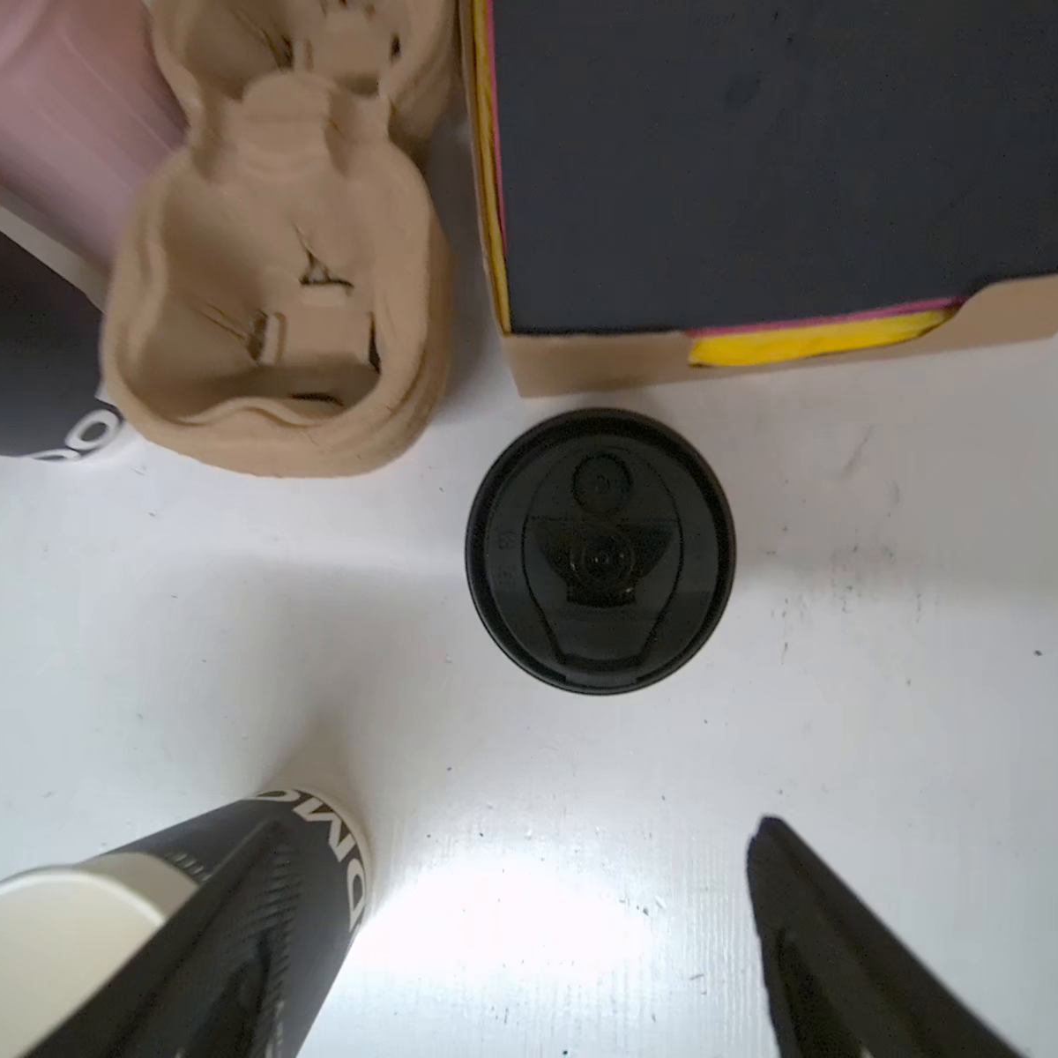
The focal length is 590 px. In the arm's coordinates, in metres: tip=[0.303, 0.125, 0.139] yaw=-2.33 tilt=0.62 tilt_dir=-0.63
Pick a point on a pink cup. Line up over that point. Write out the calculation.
Pink cup: at (23, 85)
Spot straight below the gripper: (544, 719)
Offset right in the image ≈ -0.152 m
Offset up in the image ≈ 0.179 m
Image right, in the arm's axes = (cos(yaw), sin(yaw)) = (cos(-2.33), sin(-2.33)) = (-0.688, -0.725)
Image up, in the arm's axes = (-sin(yaw), cos(yaw)) = (0.725, -0.688)
Move = offset right × image right + offset up × image up = -0.152 × (-0.688, -0.725) + 0.179 × (0.725, -0.688) = (0.234, -0.013) m
Goal = tip + move = (0.303, 0.125) + (0.234, -0.013) = (0.537, 0.112) m
Distance to move = √(0.234² + (-0.013)²) = 0.234 m
Lined up to begin with (within 0.02 m)? 0.234 ≥ 0.02, so no
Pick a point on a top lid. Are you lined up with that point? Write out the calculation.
Top lid: at (599, 523)
Spot straight below the gripper: (544, 719)
Offset right in the image ≈ 0.019 m
Offset up in the image ≈ 0.064 m
Image right, in the arm's axes = (cos(yaw), sin(yaw)) = (cos(-2.33), sin(-2.33)) = (-0.688, -0.725)
Image up, in the arm's axes = (-sin(yaw), cos(yaw)) = (0.725, -0.688)
Move = offset right × image right + offset up × image up = 0.019 × (-0.688, -0.725) + 0.064 × (0.725, -0.688) = (0.033, -0.058) m
Goal = tip + move = (0.303, 0.125) + (0.033, -0.058) = (0.336, 0.067) m
Distance to move = √(0.033² + (-0.058)²) = 0.067 m
Lined up (within 0.02 m)? 0.067 ≥ 0.02, so no
